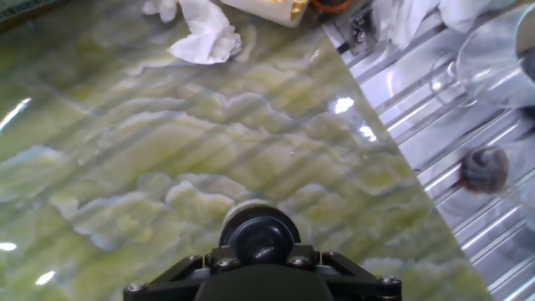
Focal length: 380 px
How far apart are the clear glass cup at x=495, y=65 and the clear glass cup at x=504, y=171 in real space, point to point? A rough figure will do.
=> 0.11 m
